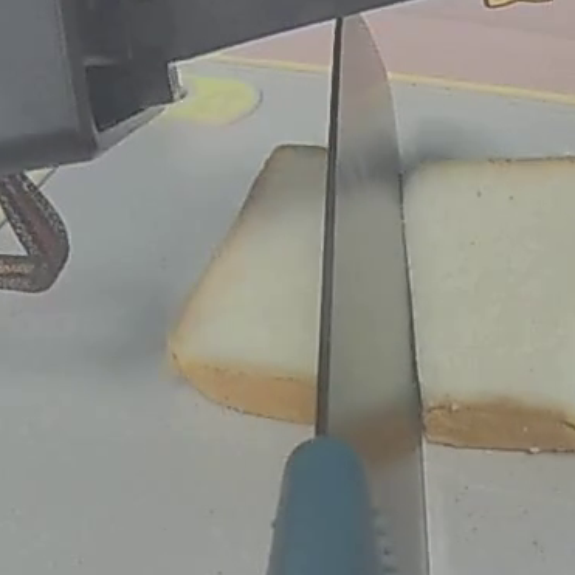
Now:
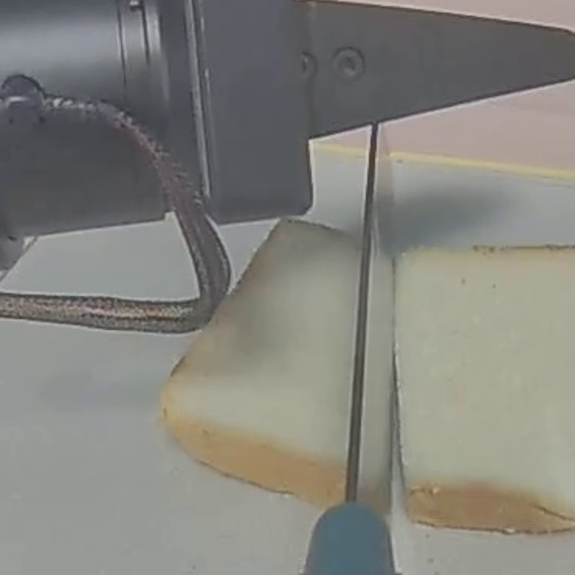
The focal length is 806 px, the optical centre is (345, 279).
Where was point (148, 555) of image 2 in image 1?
[162, 497]
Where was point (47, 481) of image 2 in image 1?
[60, 415]
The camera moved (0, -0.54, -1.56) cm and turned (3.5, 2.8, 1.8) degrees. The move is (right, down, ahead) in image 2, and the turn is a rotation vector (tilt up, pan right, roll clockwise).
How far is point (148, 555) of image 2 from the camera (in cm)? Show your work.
Match in image 1: (162, 497)
Lens distortion: too large to triangulate
Estimated depth ≈ 17.5 cm
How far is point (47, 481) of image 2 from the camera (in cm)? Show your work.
Match in image 1: (60, 415)
Lens distortion: too large to triangulate
Estimated depth ≈ 19.5 cm
